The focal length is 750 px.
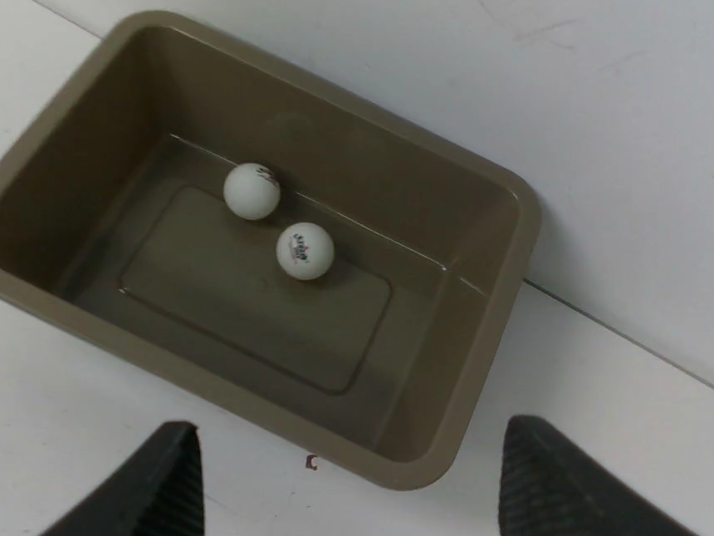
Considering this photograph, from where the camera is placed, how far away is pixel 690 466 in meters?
0.537

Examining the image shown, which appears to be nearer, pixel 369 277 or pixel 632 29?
pixel 632 29

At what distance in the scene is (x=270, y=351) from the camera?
51.4 cm

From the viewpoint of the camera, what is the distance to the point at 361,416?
0.505m

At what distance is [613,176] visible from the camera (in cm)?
47.1

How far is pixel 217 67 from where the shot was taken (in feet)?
1.703

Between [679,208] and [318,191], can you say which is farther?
[318,191]

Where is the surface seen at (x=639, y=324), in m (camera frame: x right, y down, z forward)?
(0.208, 0.042, 0.566)

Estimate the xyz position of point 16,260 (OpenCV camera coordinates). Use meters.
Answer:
(-0.210, -0.005, 0.457)

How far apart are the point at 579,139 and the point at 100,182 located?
1.043ft

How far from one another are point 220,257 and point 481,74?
221mm

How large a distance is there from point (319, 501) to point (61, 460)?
16.1 cm

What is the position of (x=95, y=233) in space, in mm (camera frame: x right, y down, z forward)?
(-186, -25, 528)

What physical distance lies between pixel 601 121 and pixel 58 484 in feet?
1.270

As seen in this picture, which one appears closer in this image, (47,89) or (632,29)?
(632,29)

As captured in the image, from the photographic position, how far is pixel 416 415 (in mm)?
481

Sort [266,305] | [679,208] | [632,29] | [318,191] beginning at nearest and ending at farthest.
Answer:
[632,29], [679,208], [266,305], [318,191]

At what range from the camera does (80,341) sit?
49.3 cm

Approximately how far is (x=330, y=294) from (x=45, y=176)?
20.6 cm

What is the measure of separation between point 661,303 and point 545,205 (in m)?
0.110

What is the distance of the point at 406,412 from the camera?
503 mm

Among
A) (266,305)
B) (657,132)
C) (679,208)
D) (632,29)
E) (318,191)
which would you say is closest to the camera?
(632,29)

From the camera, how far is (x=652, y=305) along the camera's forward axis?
21.35 inches
